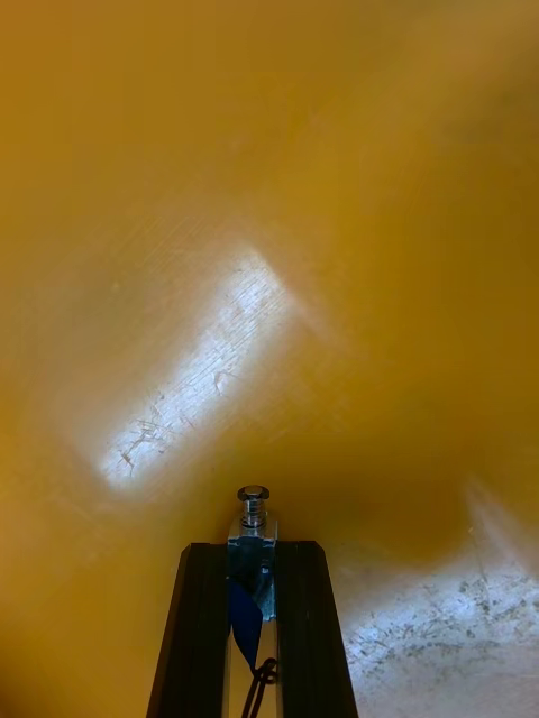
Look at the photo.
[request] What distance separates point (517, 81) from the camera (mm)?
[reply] 79 millimeters
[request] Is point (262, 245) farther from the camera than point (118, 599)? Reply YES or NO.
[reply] NO
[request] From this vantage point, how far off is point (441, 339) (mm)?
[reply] 90 millimeters
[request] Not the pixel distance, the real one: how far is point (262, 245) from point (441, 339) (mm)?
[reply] 42 millimeters
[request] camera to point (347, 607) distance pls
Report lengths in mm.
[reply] 105 millimeters
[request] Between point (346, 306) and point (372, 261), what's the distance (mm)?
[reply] 10 millimeters
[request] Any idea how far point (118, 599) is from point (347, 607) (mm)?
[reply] 60 millimeters
